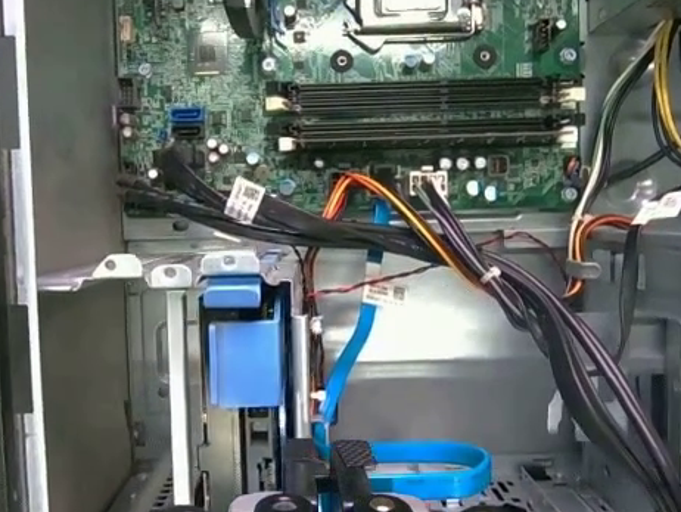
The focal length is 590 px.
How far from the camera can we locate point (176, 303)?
0.176m

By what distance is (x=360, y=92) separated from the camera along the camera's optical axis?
0.304m

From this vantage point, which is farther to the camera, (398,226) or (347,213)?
(347,213)

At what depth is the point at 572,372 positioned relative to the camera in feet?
0.752

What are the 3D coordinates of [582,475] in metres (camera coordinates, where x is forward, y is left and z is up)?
(0.333, -0.132, -0.120)

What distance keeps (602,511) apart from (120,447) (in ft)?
0.806

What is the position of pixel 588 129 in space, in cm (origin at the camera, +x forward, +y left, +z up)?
(32.4, -13.3, 6.8)

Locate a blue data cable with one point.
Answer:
[407, 478]

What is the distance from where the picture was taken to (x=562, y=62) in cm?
31.6

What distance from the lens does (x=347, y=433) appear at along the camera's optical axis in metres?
0.338

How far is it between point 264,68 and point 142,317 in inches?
6.05

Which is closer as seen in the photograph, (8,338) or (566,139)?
(8,338)

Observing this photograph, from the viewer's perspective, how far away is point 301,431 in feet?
0.616

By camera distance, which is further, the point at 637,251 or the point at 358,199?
the point at 358,199

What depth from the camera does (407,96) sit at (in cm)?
30.5

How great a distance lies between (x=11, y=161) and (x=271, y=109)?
0.154 metres

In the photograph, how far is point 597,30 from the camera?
1.052ft

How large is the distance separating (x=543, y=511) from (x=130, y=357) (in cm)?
23.0
